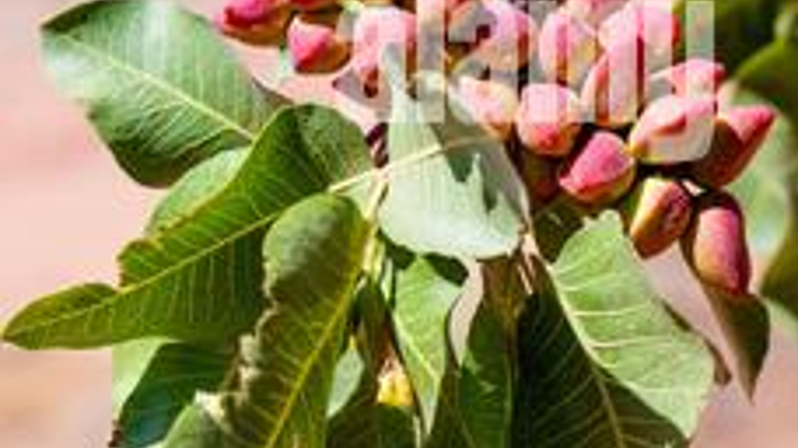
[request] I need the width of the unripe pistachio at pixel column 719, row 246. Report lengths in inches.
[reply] 0.5
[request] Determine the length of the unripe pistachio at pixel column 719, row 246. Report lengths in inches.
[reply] 0.8
